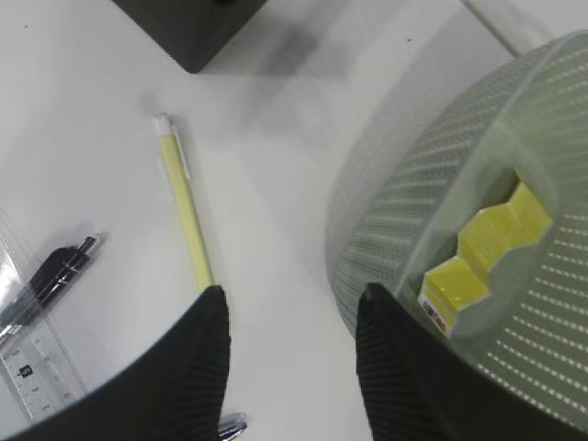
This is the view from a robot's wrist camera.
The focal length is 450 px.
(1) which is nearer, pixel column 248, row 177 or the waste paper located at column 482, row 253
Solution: Pixel column 248, row 177
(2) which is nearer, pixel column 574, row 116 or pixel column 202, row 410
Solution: Pixel column 202, row 410
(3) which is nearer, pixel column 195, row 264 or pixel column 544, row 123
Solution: Pixel column 195, row 264
